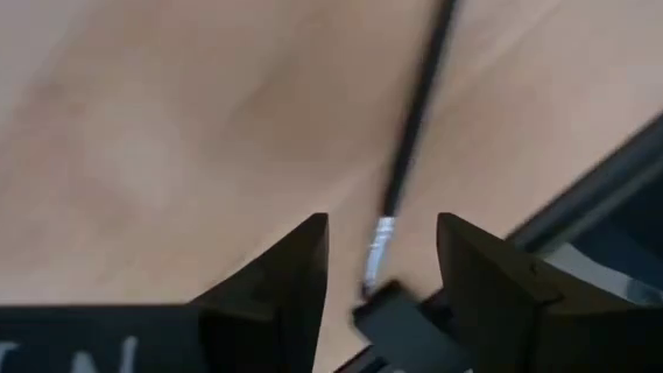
Input: need to line the fingers up with the thin makeup brush @ <423, 105>, which way, left or right?
Output: Right.
Input: vertical distance from gripper axis to the thin makeup brush @ <423, 105> (gripper frame)? [metres] Round it.
Output: Up 0.03m.
